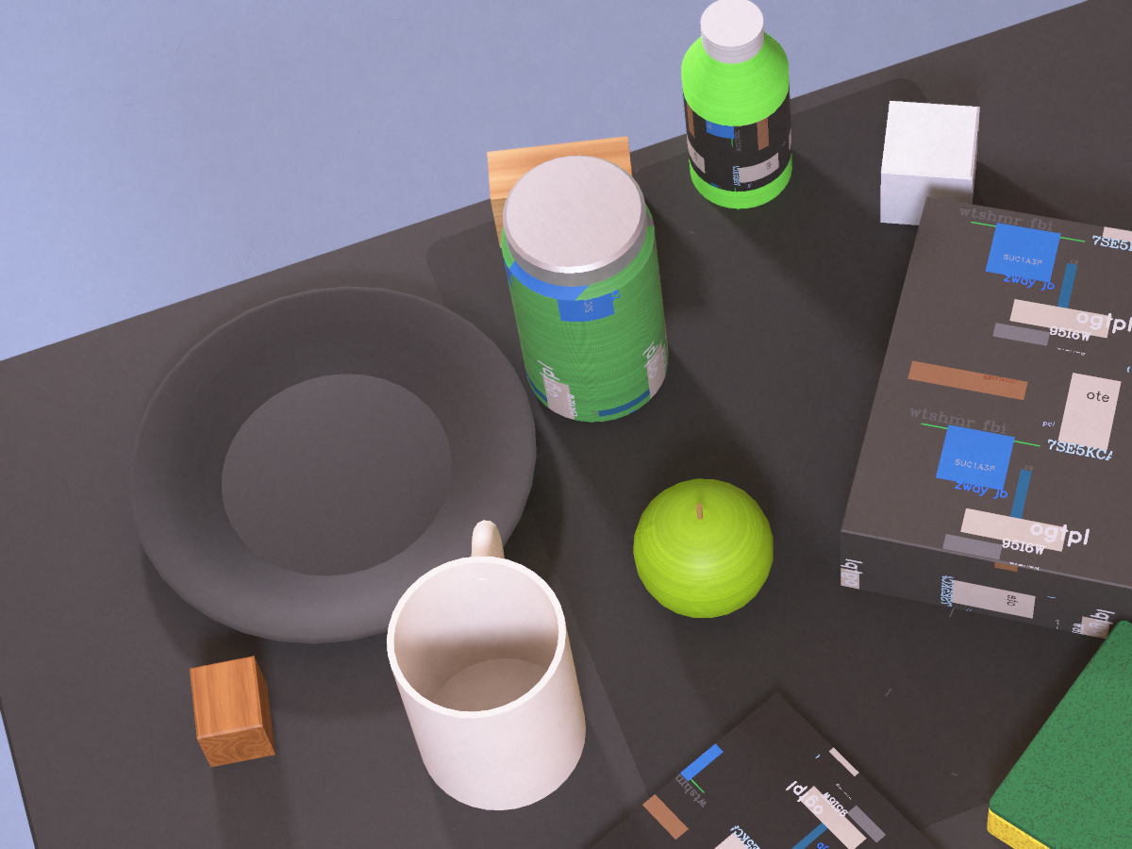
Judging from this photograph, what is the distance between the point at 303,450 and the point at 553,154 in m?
0.195

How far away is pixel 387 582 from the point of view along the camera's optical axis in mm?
1283

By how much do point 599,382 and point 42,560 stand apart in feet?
0.933

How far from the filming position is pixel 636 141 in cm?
247.9

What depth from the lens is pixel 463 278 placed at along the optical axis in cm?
138.0

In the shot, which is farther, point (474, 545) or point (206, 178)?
point (206, 178)

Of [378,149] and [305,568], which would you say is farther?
[378,149]

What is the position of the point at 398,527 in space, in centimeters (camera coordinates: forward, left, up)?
(130.5, 8.0, -5.0)

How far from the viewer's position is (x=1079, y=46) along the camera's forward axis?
55.90 inches

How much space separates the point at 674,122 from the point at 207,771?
133.4cm

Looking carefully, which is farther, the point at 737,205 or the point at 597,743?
the point at 737,205

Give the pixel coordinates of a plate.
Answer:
(327,460)

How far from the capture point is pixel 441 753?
3.906 ft

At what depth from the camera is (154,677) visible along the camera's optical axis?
128.0cm

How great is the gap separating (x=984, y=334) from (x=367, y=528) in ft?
1.008

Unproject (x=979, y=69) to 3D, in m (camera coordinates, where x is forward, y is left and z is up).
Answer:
(1.418, -0.216, 0.185)

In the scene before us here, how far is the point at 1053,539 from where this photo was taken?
1212 millimetres

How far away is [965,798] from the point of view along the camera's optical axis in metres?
1.211

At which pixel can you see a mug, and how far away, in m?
(488,662), 1.264 m
